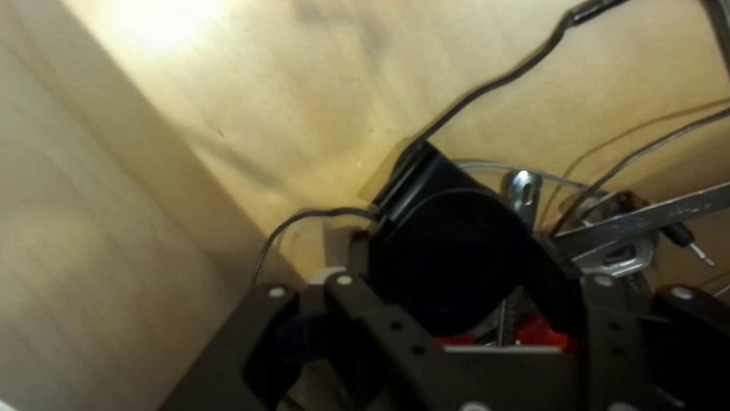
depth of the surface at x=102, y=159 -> 14 centimeters, roughly.
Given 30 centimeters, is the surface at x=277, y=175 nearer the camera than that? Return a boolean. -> True
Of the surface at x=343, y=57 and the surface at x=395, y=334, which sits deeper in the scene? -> Probably the surface at x=343, y=57.
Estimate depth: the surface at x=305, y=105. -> Around 14 centimeters.
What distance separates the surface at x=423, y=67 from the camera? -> 14 centimeters.
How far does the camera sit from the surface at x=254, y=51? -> About 14 centimeters.
